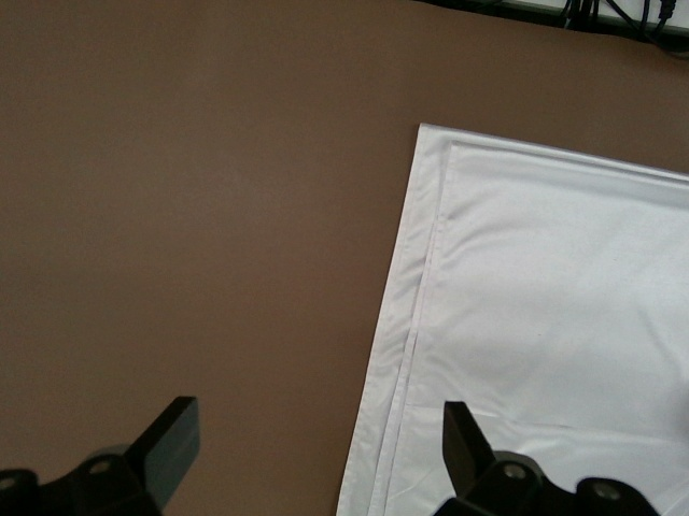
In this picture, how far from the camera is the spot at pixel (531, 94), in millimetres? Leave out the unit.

538

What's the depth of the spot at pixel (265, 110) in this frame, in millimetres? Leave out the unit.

544

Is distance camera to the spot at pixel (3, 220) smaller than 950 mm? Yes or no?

yes

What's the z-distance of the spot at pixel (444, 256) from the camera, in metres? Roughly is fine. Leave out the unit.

0.55

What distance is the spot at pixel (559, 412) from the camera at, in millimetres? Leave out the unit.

560

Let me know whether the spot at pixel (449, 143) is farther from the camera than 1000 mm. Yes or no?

no

